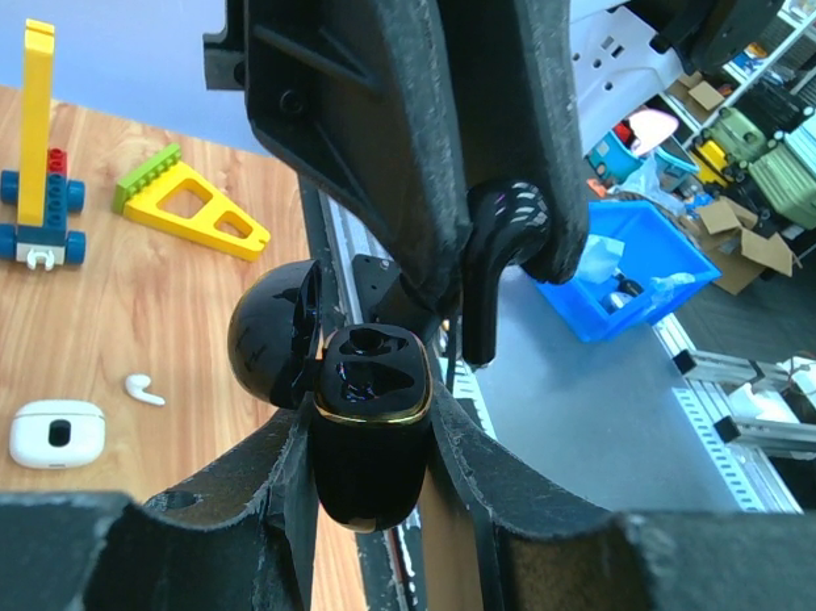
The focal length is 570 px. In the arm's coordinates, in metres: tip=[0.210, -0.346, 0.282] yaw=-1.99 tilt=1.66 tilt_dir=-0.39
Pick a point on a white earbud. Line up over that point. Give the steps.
White earbud: at (137, 381)
Where the gripper would land: (372, 387)
Gap right in the picture ≈ -0.079 m
Gap up in the picture ≈ 0.166 m
Picture right, in the arm's axes = (cos(yaw), sin(yaw)) = (cos(-1.99), sin(-1.99)) = (-0.407, -0.913)
Picture up, in the arm's axes = (-sin(yaw), cos(yaw)) = (0.913, -0.407)
Move = gap right · picture right + gap up · picture up = -0.079 · (-0.407, -0.913) + 0.166 · (0.913, -0.407) = (0.184, 0.005) m
New position = tip + move = (0.210, -0.346) + (0.184, 0.005) = (0.394, -0.341) m
Distance to move = √(0.184² + 0.005²) = 0.184 m
Already lined up (within 0.02 m)? 0.184 ≥ 0.02, so no
